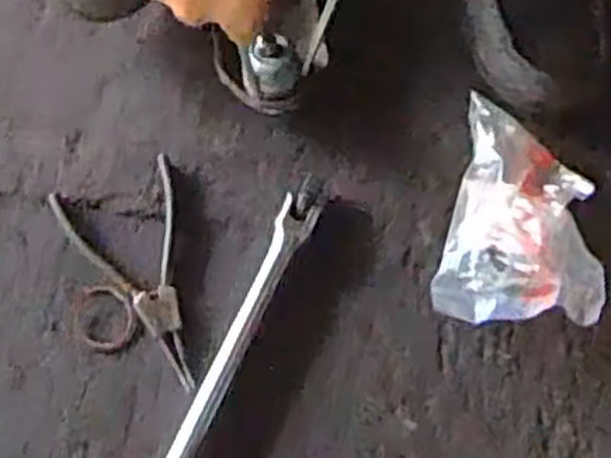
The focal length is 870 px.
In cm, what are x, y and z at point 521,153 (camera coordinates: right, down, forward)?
(15.4, -5.5, 66.5)

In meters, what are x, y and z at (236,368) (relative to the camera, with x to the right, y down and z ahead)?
(-0.048, 0.095, 0.597)

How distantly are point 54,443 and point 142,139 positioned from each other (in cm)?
23.2

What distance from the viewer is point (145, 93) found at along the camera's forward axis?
0.669m

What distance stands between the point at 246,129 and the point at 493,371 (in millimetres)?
248

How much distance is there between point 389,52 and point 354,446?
0.302 meters

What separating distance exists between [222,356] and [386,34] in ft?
0.948

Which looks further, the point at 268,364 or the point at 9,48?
the point at 9,48

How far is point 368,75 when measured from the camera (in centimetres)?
69.7

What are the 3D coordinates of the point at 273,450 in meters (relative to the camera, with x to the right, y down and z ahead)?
(-0.023, 0.149, 0.598)

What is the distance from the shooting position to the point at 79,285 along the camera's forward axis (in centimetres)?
61.6

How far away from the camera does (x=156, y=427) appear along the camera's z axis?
1.913ft

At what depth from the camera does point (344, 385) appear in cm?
62.0

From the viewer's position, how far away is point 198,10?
0.453 metres

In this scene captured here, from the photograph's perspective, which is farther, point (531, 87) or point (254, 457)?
point (531, 87)

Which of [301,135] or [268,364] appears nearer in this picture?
[268,364]

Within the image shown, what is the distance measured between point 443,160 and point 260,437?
24.8 centimetres

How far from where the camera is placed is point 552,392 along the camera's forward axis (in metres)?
0.632

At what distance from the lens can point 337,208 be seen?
665 millimetres

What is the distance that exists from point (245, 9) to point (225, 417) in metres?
0.278

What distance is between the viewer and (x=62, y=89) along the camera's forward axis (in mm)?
668
